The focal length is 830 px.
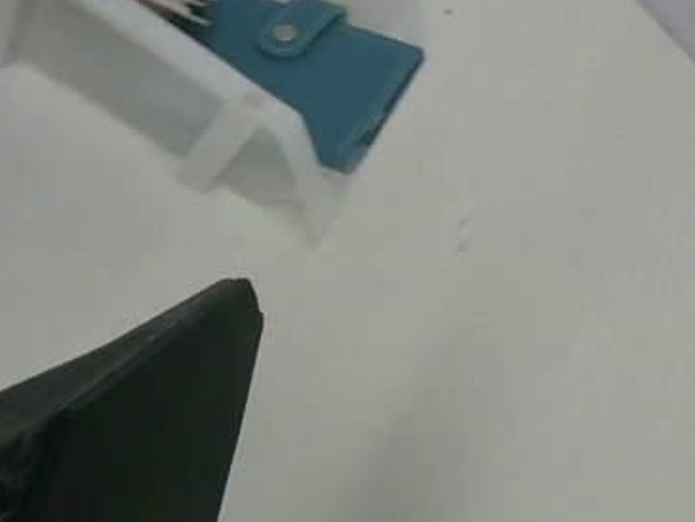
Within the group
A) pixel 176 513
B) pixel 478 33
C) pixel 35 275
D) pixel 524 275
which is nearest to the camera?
pixel 176 513

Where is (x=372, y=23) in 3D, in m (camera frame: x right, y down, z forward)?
(0.012, -0.110, 0.381)

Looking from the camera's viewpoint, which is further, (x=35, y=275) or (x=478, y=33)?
(x=478, y=33)

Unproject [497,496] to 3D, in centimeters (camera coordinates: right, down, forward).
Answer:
(7.0, 10.8, 38.1)

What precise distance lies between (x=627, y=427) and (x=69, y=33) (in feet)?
1.054

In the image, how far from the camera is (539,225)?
0.438m

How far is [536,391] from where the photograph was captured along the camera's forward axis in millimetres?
406

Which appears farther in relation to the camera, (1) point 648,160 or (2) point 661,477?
(1) point 648,160

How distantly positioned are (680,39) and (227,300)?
1.622 feet

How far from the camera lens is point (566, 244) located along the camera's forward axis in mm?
442

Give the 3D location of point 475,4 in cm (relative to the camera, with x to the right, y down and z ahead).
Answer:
(7.3, -14.8, 46.3)

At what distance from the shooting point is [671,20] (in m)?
0.528

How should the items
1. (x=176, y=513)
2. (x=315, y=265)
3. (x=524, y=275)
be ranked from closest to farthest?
(x=176, y=513), (x=315, y=265), (x=524, y=275)

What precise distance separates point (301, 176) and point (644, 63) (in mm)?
307

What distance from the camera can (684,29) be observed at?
1.731 ft

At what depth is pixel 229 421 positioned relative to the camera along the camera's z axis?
141mm

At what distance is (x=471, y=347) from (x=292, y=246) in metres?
0.099

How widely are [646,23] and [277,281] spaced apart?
1.090ft

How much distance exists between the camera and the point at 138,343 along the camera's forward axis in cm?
11.6

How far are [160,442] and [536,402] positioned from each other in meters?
0.317

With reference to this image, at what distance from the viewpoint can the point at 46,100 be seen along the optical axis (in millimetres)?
346

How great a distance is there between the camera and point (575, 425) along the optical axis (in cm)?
41.0

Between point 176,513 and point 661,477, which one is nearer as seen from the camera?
point 176,513
